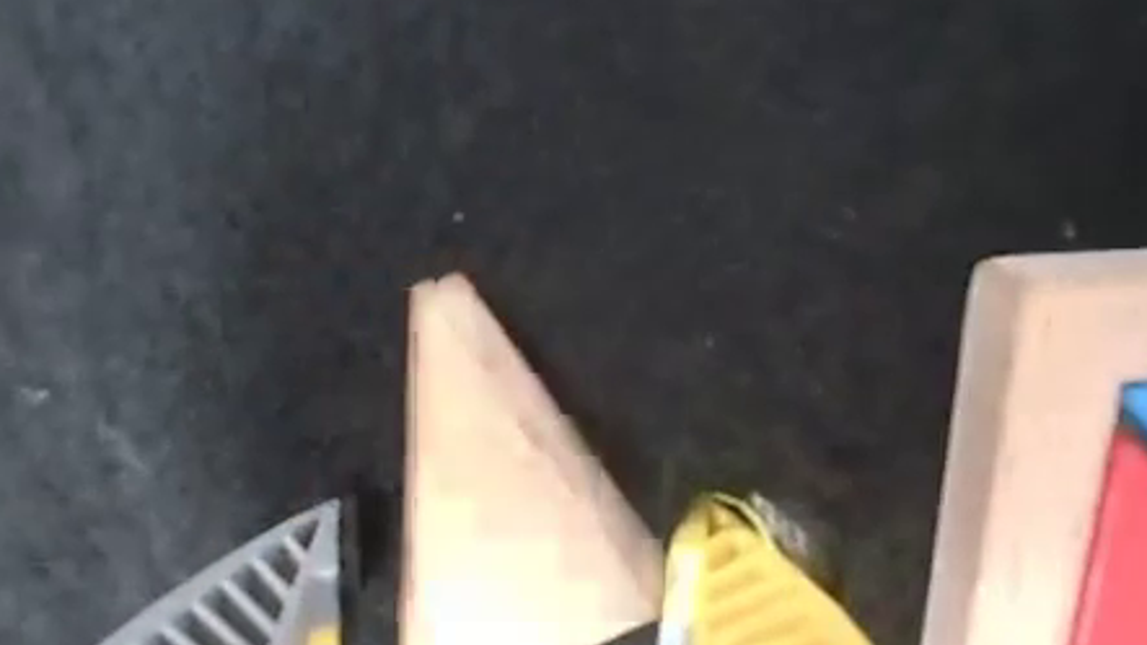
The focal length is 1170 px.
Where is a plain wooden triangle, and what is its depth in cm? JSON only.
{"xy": [482, 519], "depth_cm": 11.2}
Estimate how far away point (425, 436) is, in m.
0.108
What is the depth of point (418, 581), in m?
0.114
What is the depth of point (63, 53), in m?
0.095
